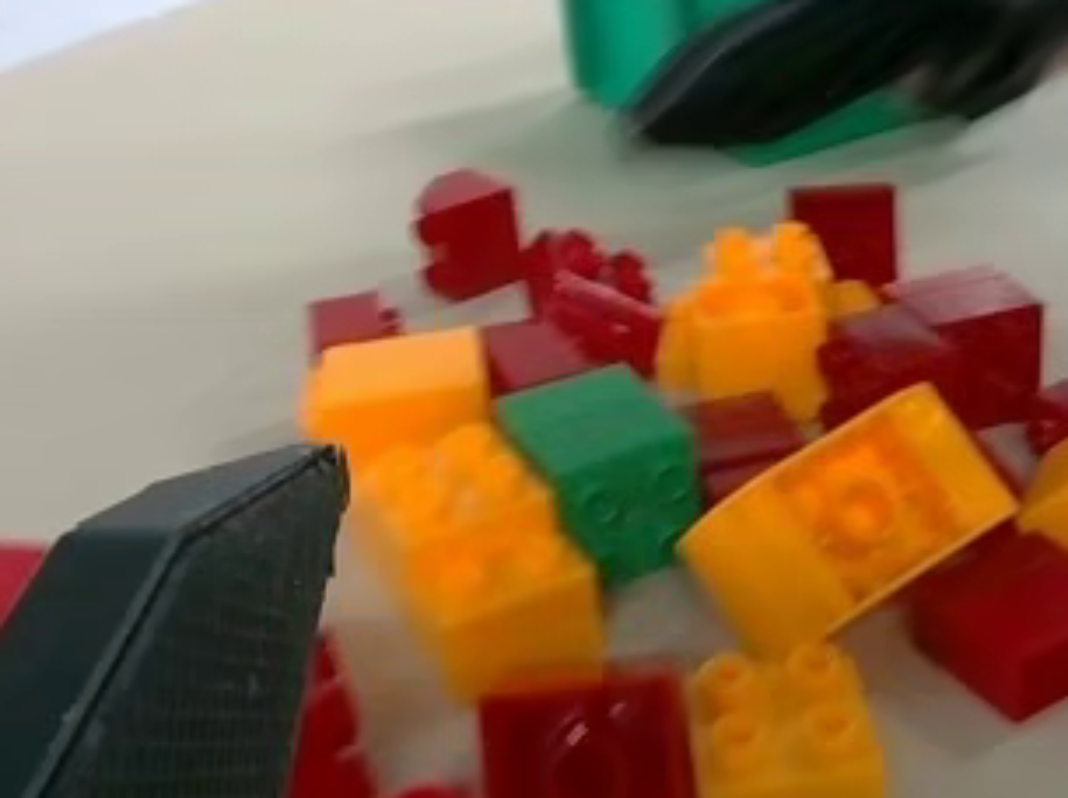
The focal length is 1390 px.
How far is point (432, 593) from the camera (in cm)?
24.8
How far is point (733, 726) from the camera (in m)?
0.227
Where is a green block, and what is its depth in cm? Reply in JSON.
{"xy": [611, 446], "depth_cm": 27.6}
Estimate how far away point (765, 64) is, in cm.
32.5
